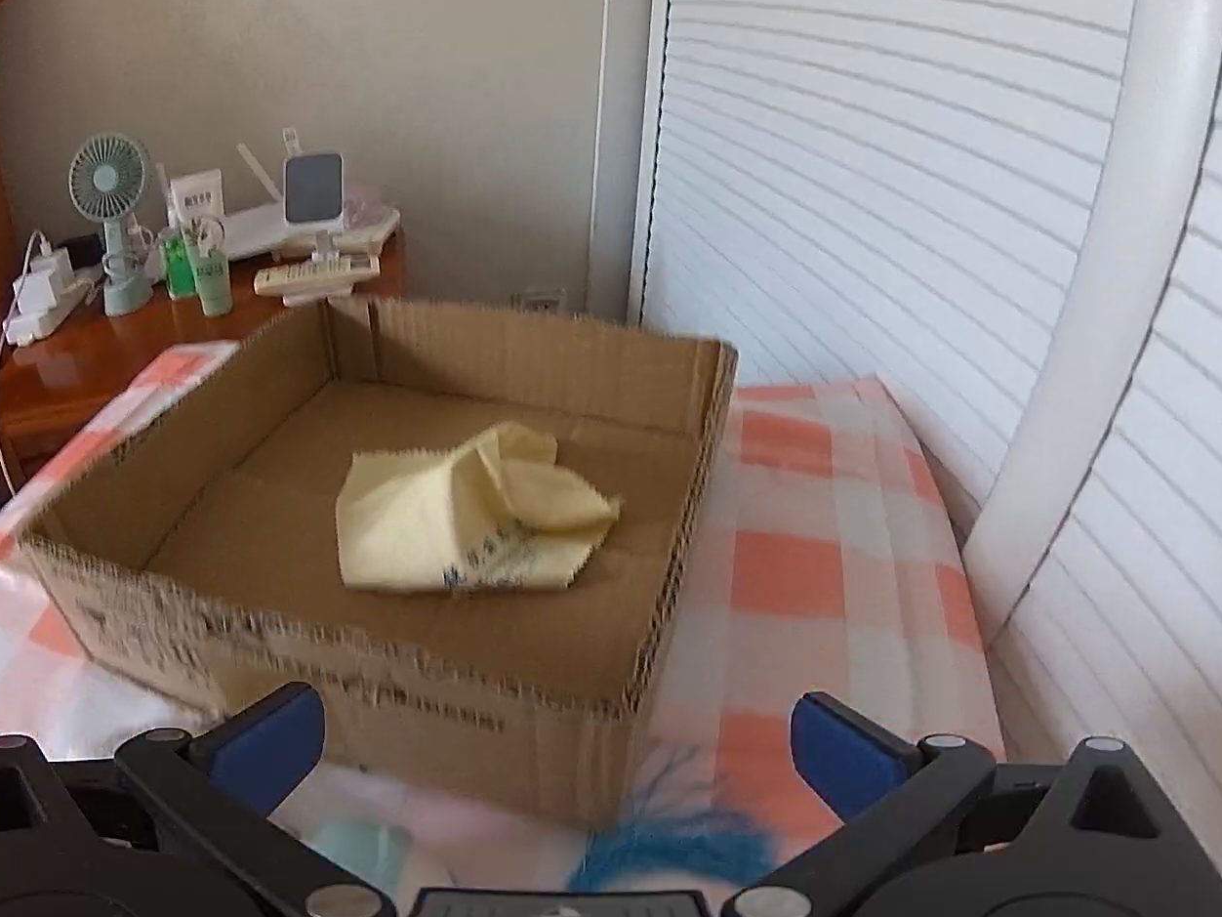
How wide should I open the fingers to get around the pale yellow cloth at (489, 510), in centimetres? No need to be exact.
about 7 centimetres

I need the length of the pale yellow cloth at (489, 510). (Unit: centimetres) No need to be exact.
about 14 centimetres

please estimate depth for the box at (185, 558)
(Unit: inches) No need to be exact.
about 13 inches

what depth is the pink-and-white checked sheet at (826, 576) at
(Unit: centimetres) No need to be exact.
about 34 centimetres

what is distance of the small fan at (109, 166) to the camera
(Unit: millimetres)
about 627 millimetres

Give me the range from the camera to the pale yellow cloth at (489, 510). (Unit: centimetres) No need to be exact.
about 31 centimetres

